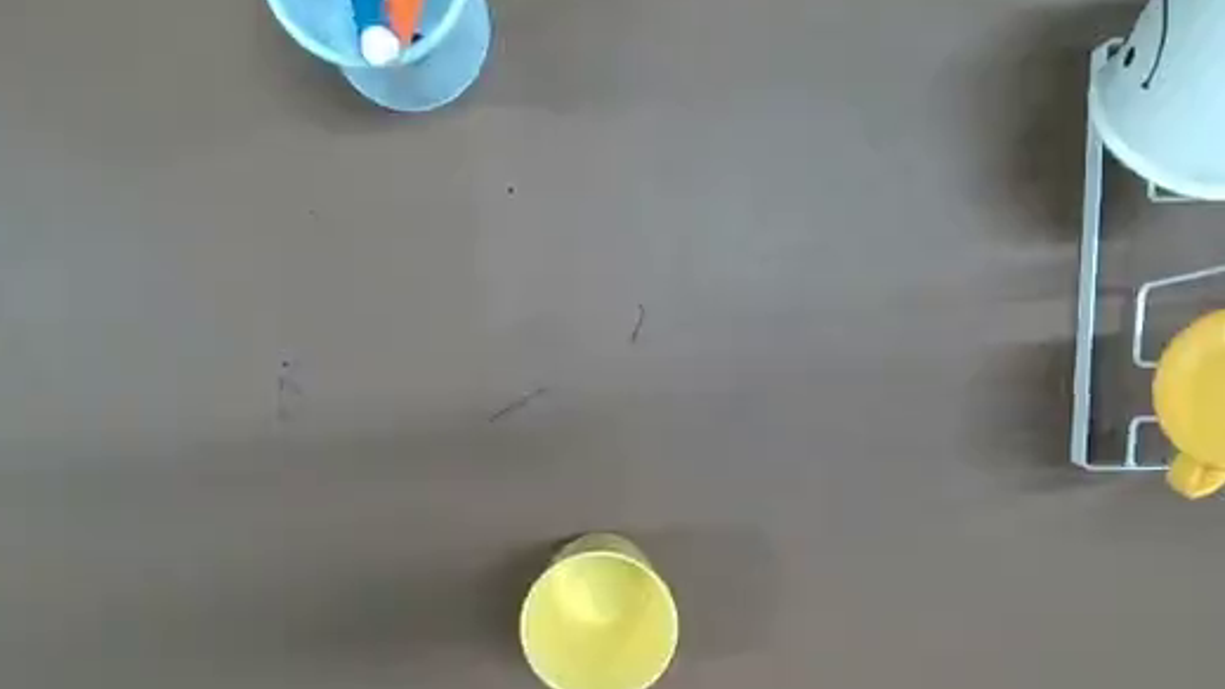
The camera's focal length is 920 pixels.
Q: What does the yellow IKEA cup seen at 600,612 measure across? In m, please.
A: ~0.077 m.
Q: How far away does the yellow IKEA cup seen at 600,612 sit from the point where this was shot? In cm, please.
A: ~47.2 cm.
